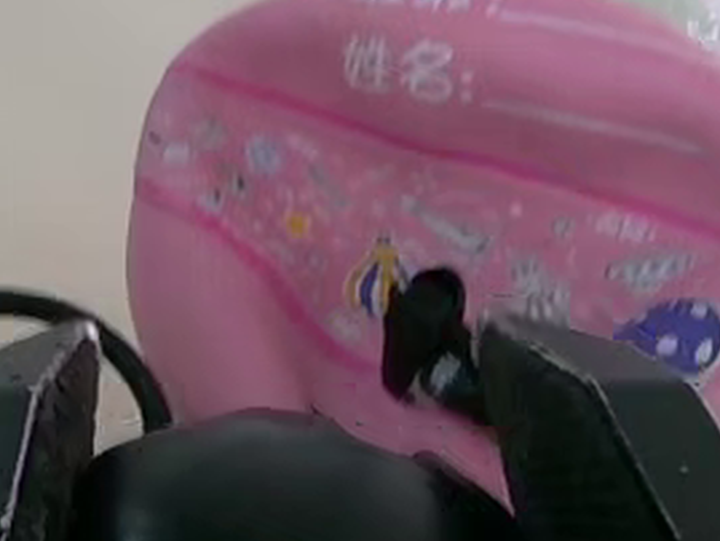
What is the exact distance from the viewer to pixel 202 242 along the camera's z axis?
0.818 feet

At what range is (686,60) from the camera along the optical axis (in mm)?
245

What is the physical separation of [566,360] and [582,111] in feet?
0.578

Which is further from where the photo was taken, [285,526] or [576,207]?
[576,207]

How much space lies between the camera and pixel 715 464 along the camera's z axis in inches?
2.76

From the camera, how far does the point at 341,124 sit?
26.2 cm

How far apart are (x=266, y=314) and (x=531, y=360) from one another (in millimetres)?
163

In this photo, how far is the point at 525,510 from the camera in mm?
88

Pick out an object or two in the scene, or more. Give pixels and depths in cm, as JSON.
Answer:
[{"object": "flat pink rubber ball", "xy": [507, 188], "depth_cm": 25.3}]

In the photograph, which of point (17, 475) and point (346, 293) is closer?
point (17, 475)

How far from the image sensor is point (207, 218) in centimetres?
25.3

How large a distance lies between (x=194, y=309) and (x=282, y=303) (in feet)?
0.068

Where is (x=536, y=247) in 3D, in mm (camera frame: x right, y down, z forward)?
(38, -5, 246)

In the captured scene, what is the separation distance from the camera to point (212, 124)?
261 mm

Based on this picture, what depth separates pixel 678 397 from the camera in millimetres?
75

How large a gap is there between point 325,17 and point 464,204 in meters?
0.058

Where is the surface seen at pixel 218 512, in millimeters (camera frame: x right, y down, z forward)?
(-10, 17, 74)
